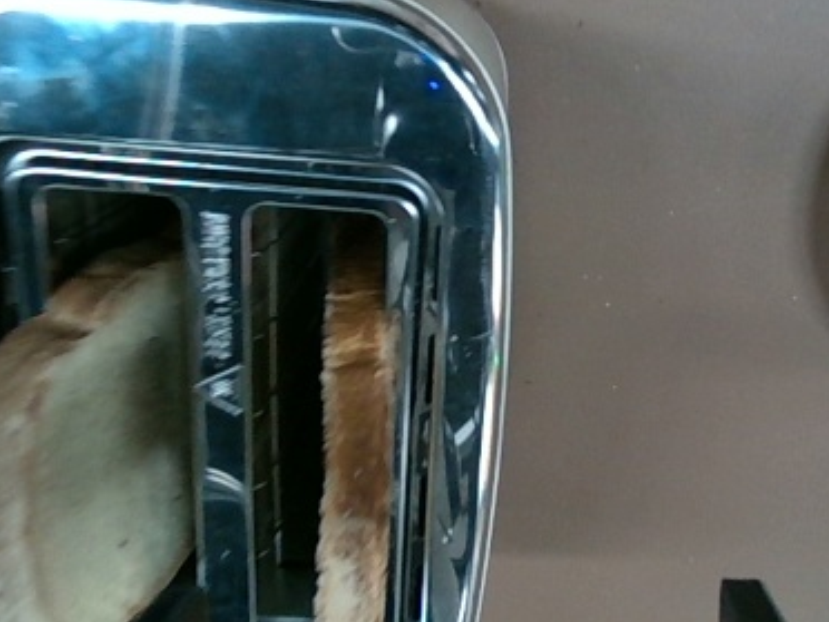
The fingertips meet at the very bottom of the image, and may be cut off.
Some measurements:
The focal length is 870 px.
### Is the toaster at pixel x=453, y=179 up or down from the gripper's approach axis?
up

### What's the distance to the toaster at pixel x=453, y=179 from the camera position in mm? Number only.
217

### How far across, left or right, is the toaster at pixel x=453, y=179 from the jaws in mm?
left by 7

